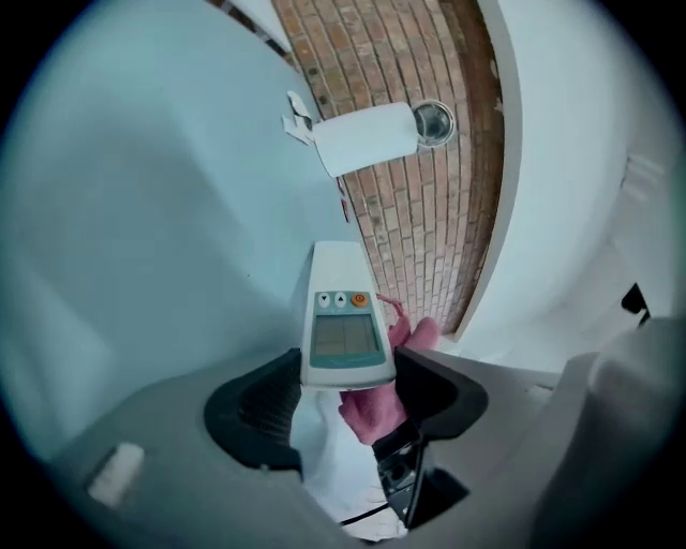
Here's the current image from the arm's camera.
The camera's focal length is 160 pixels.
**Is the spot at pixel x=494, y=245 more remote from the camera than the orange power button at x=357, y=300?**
Yes.

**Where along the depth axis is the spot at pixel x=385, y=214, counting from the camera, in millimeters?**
Depth: 662 mm.

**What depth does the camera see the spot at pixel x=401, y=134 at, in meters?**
Approximately 0.268 m.

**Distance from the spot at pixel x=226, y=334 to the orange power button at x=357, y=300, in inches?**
The distance is about 3.2 in.

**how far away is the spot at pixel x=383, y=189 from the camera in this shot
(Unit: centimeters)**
Looks like 58.9 cm.

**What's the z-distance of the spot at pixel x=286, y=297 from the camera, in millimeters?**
The spot at pixel x=286, y=297 sits about 122 mm away.

